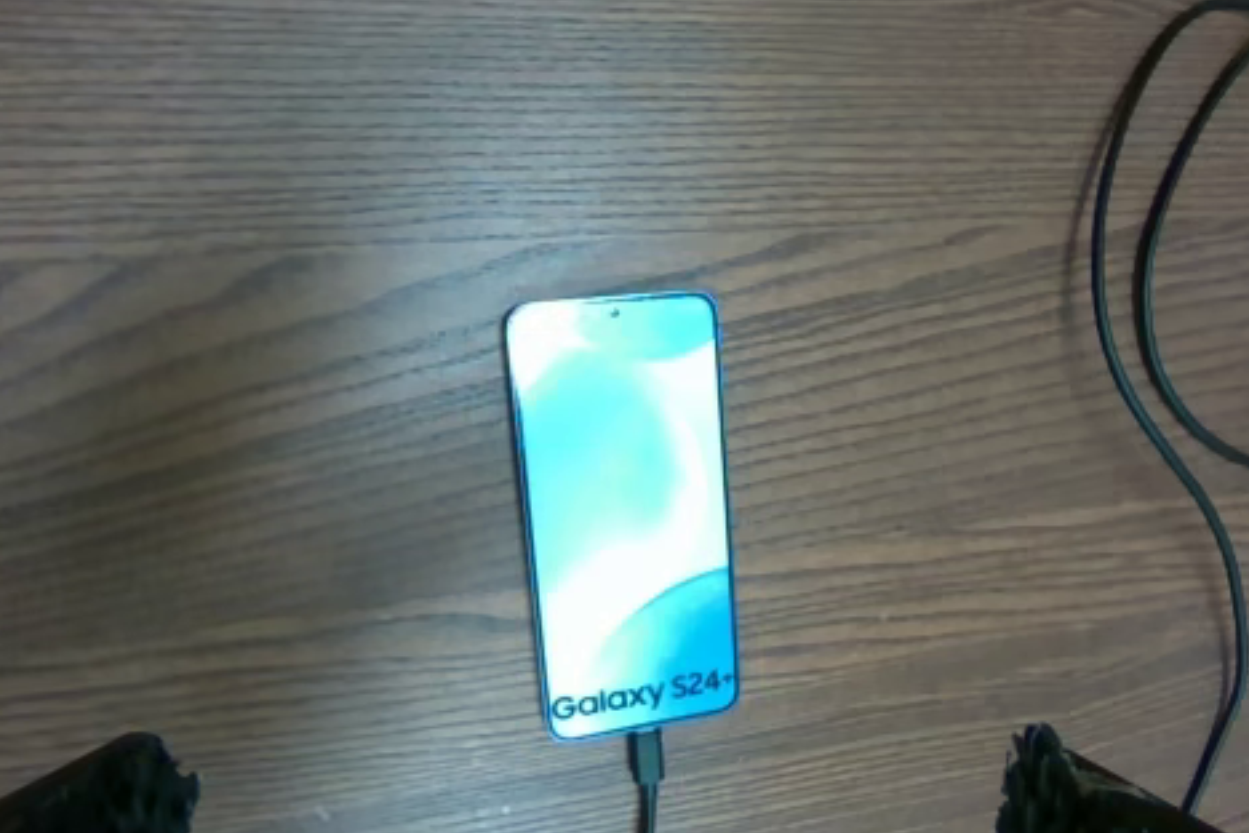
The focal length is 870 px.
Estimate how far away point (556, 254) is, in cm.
29.9
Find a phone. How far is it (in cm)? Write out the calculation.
Position in the image: (609, 356)
Edge pixels: (609, 300), (636, 726)
Size in pixels = √((636 − 609)² + (726 − 300)²) = 427 px
True size ≈ 15.5 cm
Distance from the camera = focal length × true size / size in pixels = 870 × 15.5 / 427 = 31.6 cm
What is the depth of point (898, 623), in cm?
35.7
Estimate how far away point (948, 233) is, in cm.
33.7
